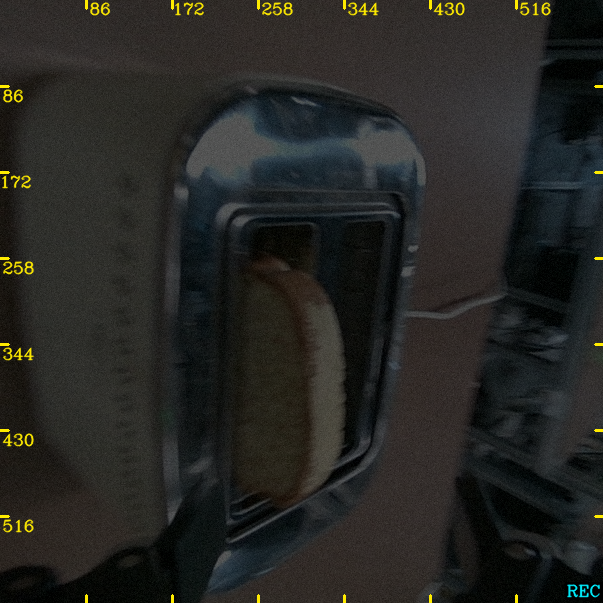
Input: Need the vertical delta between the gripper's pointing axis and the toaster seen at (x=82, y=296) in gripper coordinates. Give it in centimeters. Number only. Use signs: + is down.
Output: -5.8
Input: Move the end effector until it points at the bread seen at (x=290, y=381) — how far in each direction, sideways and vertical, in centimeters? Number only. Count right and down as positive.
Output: [-2.0, -2.9]
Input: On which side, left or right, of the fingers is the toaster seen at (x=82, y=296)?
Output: left
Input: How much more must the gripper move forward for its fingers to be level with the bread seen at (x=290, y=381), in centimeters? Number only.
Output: 3.4
